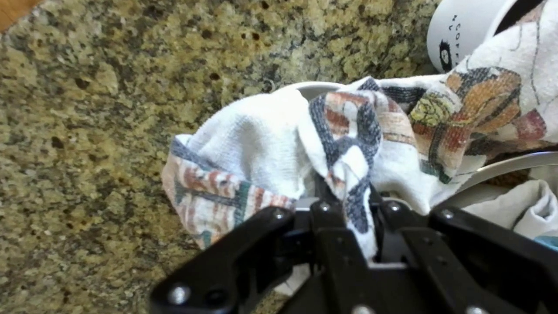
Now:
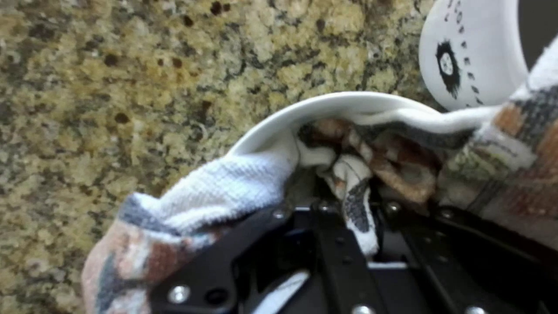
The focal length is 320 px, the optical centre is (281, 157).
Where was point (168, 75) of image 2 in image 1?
[248, 45]
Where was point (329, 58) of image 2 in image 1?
[365, 33]
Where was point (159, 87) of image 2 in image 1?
[242, 54]
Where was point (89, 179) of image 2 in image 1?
[191, 118]
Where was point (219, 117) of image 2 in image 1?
[284, 75]
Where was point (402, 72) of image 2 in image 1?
[414, 44]
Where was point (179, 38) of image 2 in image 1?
[258, 17]
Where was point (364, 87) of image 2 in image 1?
[386, 54]
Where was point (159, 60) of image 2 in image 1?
[243, 34]
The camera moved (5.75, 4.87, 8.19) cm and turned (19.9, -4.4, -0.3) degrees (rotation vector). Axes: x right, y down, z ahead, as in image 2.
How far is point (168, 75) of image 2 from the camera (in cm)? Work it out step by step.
Same point in image 1: (248, 45)
Lens distortion: small
Without the rotation = (248, 45) rotated by (-19.9, 4.4, 0.3) degrees = (274, 161)
Shift in x = 274 − 168 = 106 px
Pixels from centre = 274 − 281 = -7 px
Depth = (focal length × move right − pixels from centre × move ahead) / shift = (320 × 5.75 − (-7) × 8.19) / 106 = (1840 − (-57.33)) / 106 = 1897.33 / 106 = 17.9 cm
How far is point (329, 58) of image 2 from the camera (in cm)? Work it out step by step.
Same point in image 1: (365, 33)
Lens distortion: small
Without the rotation = (365, 33) rotated by (-19.9, 4.4, 0.3) degrees = (386, 149)
Shift in y = 149 − 58 = 91 px
Pixels from centre = 149 − 157 = -8 px
Depth = (focal length × move down − pixels from centre × move ahead) / shift = (320 × 4.87 − (-8) × 8.19) / 91 = (1558.4 − (-65.52)) / 91 = 1623.92 / 91 = 17.8 cm
